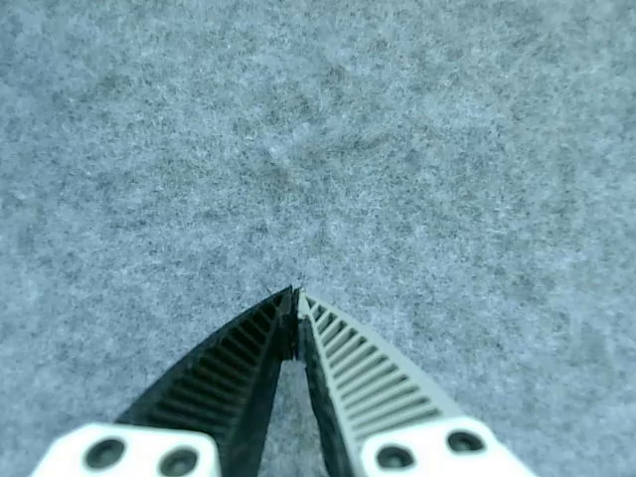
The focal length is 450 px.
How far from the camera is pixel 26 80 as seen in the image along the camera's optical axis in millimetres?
136

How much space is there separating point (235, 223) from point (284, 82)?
1.74 inches

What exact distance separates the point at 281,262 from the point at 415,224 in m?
0.040

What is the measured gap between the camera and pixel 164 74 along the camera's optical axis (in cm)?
13.5

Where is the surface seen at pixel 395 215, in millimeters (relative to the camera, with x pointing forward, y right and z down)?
(129, 23, -6)

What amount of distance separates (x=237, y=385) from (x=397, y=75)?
0.321ft

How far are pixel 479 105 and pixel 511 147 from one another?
0.015 m

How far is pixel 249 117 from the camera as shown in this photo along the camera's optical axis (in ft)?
0.435

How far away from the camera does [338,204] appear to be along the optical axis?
12.9 cm

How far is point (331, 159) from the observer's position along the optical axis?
13.1 cm

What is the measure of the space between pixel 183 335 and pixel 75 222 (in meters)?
0.046

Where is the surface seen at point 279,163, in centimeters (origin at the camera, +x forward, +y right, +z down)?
(13.0, -1.1, -2.2)

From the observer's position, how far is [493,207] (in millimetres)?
129

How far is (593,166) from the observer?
0.426ft

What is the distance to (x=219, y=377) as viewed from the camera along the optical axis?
0.091 metres

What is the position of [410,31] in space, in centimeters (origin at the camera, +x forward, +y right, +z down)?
(13.4, 2.8, -6.1)

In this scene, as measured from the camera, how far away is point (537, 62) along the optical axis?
0.436ft

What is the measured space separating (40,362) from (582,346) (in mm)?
150
